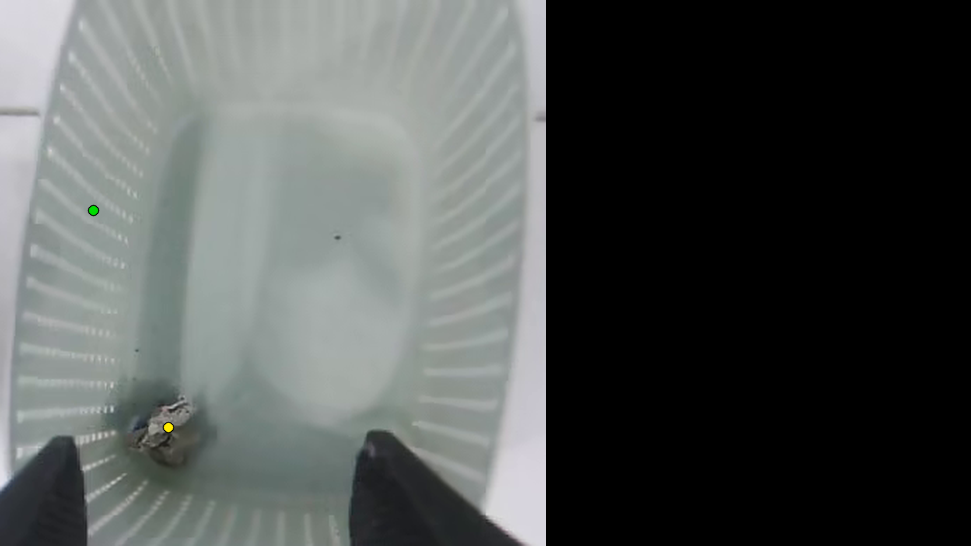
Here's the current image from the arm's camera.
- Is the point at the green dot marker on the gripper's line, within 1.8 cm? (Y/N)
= N.
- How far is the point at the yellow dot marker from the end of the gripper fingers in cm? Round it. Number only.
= 18
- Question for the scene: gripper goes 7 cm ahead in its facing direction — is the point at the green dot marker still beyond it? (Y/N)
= Y.
